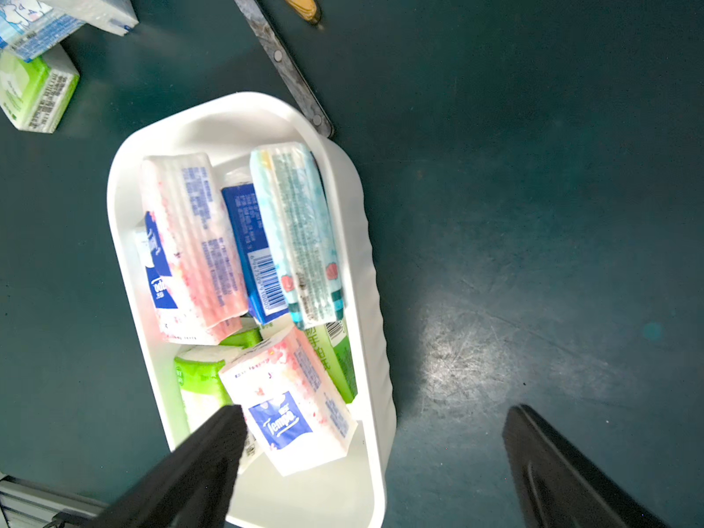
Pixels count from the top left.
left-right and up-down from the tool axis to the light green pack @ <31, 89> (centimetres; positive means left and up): [30, 10]
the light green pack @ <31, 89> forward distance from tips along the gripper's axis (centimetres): 23
